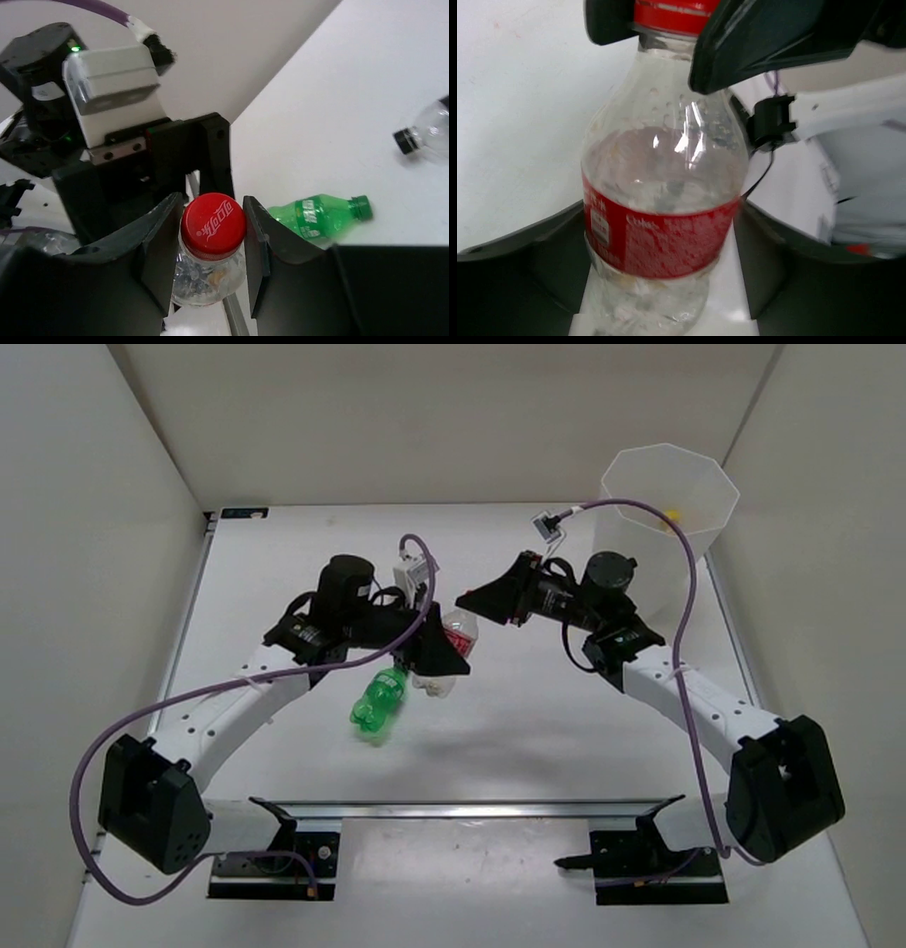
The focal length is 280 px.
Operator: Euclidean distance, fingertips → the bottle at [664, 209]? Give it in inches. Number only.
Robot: 2.3
